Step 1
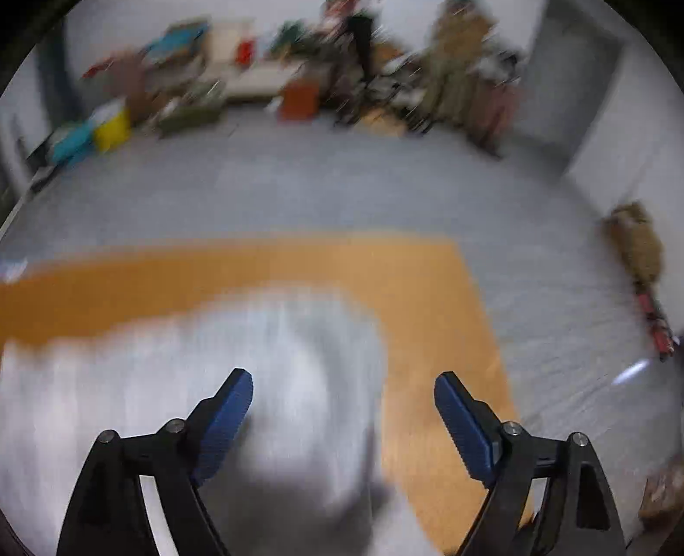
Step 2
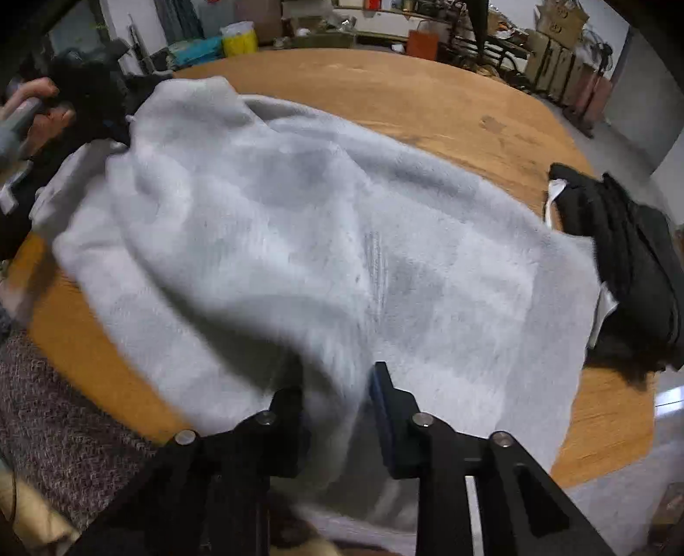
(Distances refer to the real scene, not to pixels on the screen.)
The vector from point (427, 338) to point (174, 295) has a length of 0.14 m.
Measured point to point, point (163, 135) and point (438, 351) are 0.26 m apart.
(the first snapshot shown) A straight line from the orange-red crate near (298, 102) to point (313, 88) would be 0.15 m long.
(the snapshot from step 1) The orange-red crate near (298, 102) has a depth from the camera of 1.61 m.
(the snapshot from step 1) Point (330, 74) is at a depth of 1.54 m.
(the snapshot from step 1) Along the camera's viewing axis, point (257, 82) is 1.62 m out.
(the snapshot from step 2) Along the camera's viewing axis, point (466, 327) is 0.14 m out.
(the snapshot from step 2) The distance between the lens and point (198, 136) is 0.17 m.
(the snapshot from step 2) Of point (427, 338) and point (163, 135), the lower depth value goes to point (427, 338).
